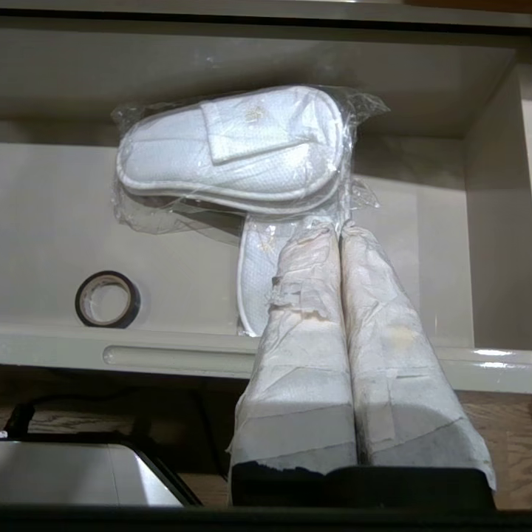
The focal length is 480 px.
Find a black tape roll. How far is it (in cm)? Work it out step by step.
Position in the image: (107, 278)
Edges: (76, 297), (139, 301)
Apparent span = √((139 - 76)² + (301 - 297)²) = 63 px
Actual span ≈ 6.3 cm
Distance = focal length × actual span / apparent span = 480 × 6.3 / 63 = 48.0 cm
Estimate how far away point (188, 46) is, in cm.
44.7
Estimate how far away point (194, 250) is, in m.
0.488
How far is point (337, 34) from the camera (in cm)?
42.2
